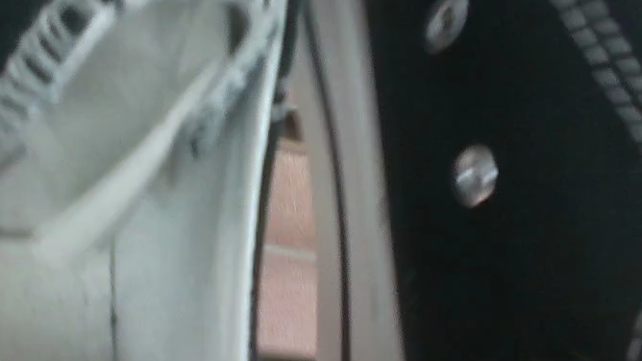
depth at the surface at (224, 5): 9 centimetres
estimated depth of the surface at (216, 105): 10 centimetres
estimated depth of the surface at (158, 85): 10 centimetres
which nearer the surface at (84, 304) or the surface at (237, 81): the surface at (237, 81)
the surface at (609, 352) depth value: 10 centimetres
viewer distance to the surface at (206, 96): 10 centimetres
